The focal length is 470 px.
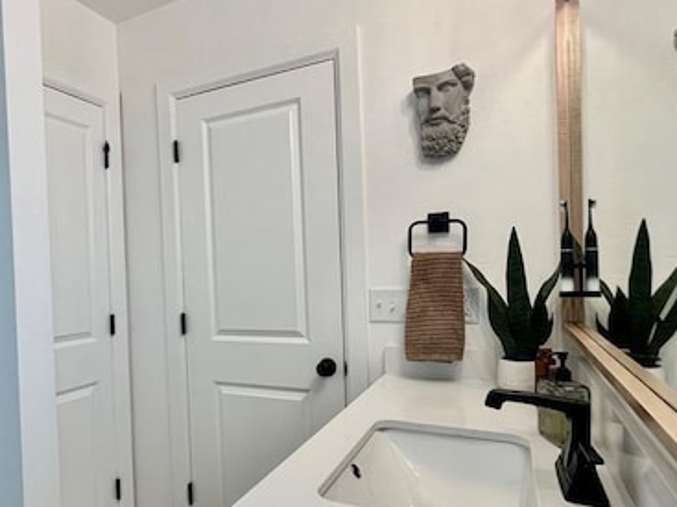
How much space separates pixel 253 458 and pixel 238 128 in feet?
4.52

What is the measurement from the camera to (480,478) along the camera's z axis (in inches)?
43.0

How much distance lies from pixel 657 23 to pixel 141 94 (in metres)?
1.91

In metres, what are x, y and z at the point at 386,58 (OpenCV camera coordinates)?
(0.15, -0.69, 1.80)

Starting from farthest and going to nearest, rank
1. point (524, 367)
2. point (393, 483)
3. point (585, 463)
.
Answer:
point (524, 367) > point (393, 483) > point (585, 463)

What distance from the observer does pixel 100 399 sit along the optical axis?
6.27 feet

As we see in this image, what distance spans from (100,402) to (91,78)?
1.44 meters

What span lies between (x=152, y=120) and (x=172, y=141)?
0.16m

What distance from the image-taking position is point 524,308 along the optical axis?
1.47m

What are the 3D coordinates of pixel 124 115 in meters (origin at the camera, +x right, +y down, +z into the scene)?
(-1.02, -0.65, 2.15)

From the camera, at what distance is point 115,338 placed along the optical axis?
2018 millimetres

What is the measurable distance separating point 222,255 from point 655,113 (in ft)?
4.89

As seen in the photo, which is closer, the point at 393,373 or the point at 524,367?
the point at 524,367

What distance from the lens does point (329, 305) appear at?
1.82m

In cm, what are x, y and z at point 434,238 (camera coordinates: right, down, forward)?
(31, -4, 172)

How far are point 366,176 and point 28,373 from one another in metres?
1.31

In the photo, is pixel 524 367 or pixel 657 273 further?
pixel 524 367

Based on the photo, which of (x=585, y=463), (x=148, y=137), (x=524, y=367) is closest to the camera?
(x=585, y=463)

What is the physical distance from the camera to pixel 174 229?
203cm

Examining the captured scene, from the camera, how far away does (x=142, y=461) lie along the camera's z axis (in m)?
2.04

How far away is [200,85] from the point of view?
2.01m

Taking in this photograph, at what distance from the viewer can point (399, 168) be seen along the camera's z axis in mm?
1773

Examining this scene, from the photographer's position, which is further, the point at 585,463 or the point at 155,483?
the point at 155,483
